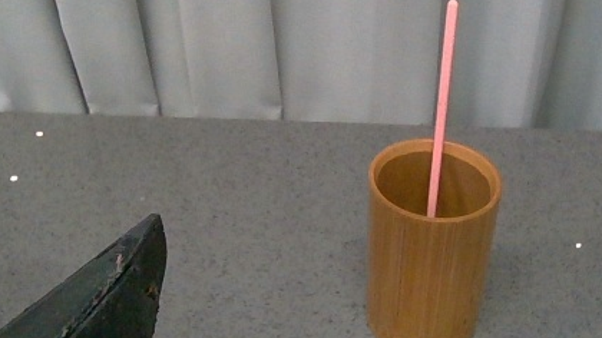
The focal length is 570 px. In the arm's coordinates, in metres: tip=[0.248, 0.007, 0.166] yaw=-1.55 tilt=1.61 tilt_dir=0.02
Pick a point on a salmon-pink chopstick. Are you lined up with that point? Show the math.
Salmon-pink chopstick: at (450, 5)
Where the gripper would land if lowered vertically: below the picture
Gap right in the picture ≈ 0.062 m
Gap up in the picture ≈ 0.285 m
Picture right, in the arm's axes = (cos(yaw), sin(yaw)) = (cos(-1.55), sin(-1.55)) = (0.021, -1.000)
Picture up, in the arm's axes = (-sin(yaw), cos(yaw)) = (1.000, 0.021)
Move = gap right * picture right + gap up * picture up = 0.062 * (0.021, -1.000) + 0.285 * (1.000, 0.021) = (0.286, -0.056) m
Target = tip + move = (0.248, 0.007) + (0.286, -0.056) = (0.534, -0.049) m
Length of the move = sqrt(0.286^2 + (-0.056)^2) = 0.291 m
Lined up (within 0.02 m)? 0.291 >= 0.02, so no
